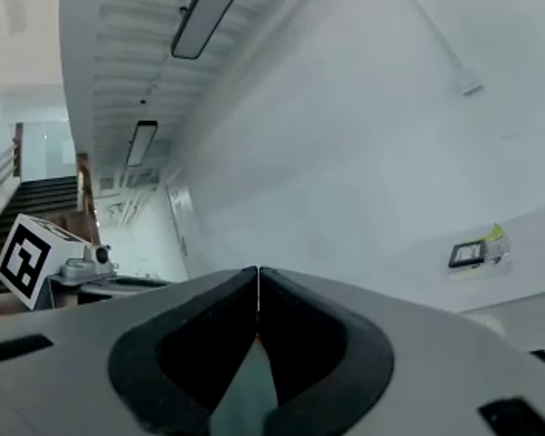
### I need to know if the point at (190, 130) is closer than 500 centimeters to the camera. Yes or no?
yes

